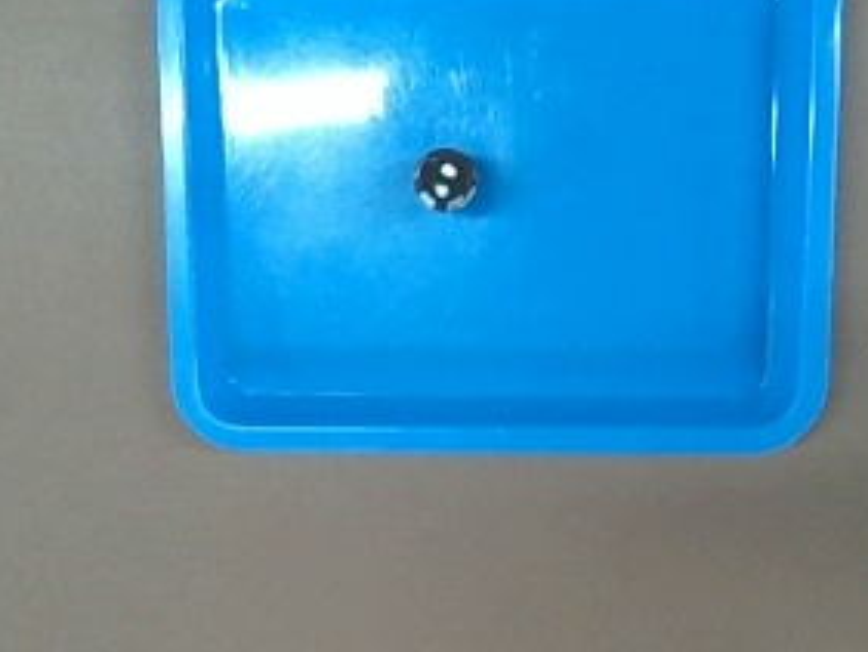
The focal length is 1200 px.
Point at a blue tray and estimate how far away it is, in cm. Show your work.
Pixel: (193, 236)
Endpoints: (165, 182), (835, 182)
Size in the image = 835 - 165 = 670 px
Real size: about 33.4 cm
Depth = focal length * real size / size in the image = 1200 * 33.4 / 670 = 59.8 cm
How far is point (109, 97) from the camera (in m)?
0.622
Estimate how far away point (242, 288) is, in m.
0.634
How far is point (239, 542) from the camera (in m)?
0.657
